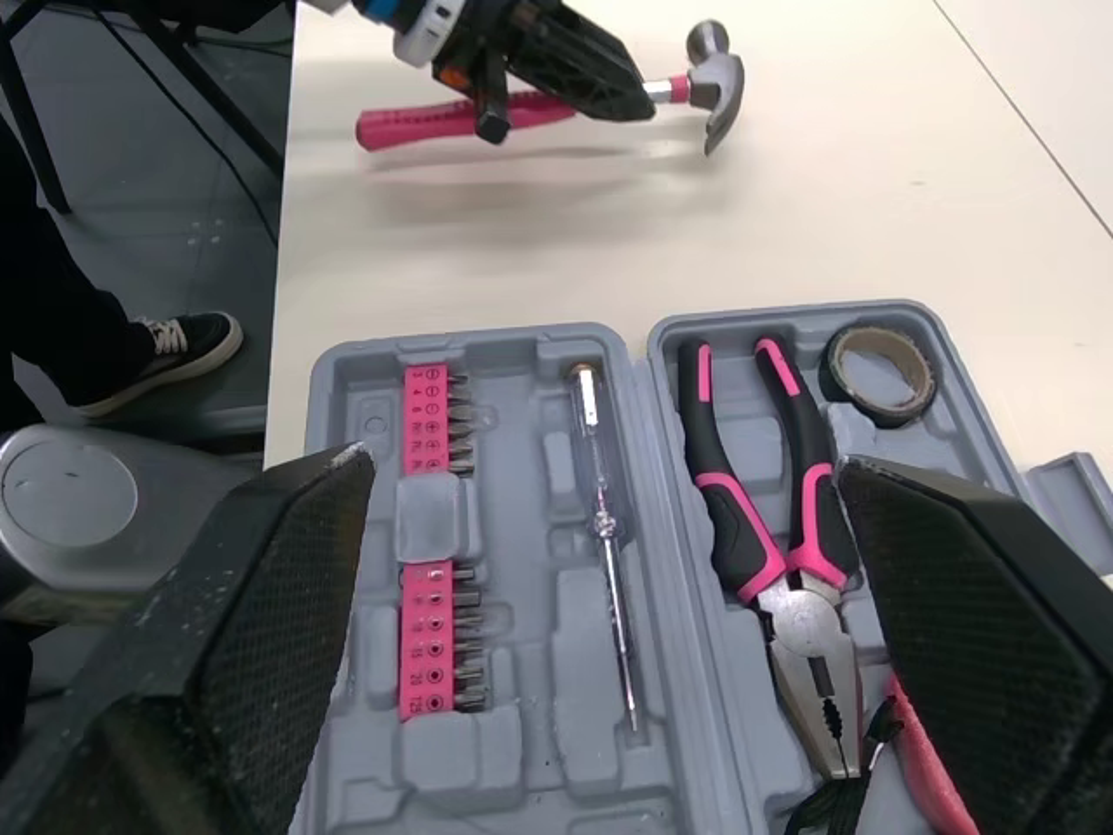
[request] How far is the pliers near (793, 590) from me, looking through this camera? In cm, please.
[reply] ~21.6 centimetres
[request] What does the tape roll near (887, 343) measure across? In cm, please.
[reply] ~4.3 centimetres
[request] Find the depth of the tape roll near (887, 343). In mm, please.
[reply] ~267 millimetres
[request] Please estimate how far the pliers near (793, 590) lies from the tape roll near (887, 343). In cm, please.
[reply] ~11.4 centimetres
